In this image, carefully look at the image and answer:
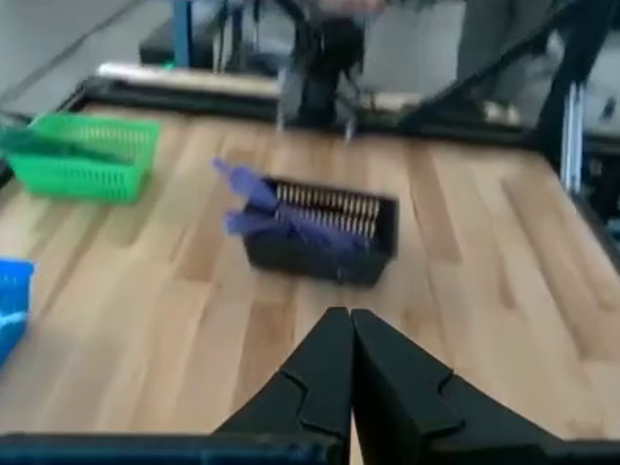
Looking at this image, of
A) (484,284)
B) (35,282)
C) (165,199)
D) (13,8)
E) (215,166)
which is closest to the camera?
(35,282)

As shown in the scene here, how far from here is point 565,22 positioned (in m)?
0.72

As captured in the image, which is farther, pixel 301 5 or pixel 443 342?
pixel 301 5

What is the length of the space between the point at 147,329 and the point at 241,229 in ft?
0.41

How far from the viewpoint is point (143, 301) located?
0.49 meters

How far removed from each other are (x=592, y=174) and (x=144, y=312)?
73.6 centimetres

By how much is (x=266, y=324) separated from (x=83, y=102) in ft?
1.83

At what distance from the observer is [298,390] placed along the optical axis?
0.07 metres

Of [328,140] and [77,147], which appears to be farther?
[328,140]

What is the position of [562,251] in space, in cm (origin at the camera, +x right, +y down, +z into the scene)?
(31.2, 2.4, 62.7)

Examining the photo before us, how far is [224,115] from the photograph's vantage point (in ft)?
2.77

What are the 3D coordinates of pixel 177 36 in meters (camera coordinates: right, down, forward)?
(-0.492, -0.724, 1.897)

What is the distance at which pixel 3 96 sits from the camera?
288.6cm

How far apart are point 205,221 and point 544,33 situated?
1.750ft

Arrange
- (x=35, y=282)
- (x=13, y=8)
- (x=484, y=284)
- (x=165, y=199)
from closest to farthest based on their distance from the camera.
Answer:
(x=35, y=282) → (x=484, y=284) → (x=165, y=199) → (x=13, y=8)

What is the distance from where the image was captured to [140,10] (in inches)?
174.42

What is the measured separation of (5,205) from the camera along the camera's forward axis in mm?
594

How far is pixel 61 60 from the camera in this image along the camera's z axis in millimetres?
3349

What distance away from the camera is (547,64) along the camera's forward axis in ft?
2.78

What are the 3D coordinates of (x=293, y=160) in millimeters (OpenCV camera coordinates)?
(-25, -105, 750)

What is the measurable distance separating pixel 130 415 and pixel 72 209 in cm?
30.9

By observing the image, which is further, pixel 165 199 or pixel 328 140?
pixel 328 140

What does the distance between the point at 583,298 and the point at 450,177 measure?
26.8cm
